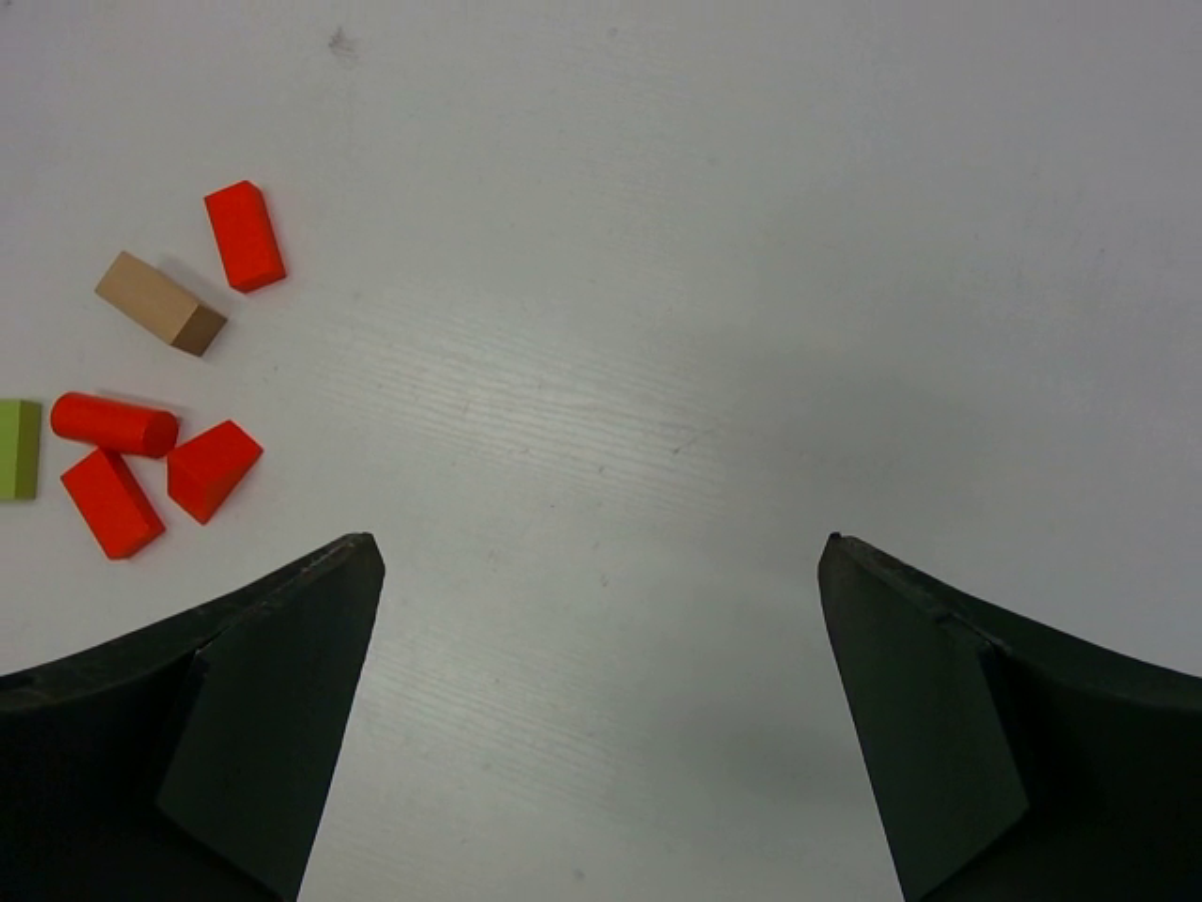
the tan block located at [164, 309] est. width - 1.0 inches
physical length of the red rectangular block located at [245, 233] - 2.1 inches
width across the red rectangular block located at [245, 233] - 1.0 inches
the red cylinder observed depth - 13.6 inches
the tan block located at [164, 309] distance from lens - 13.6 inches
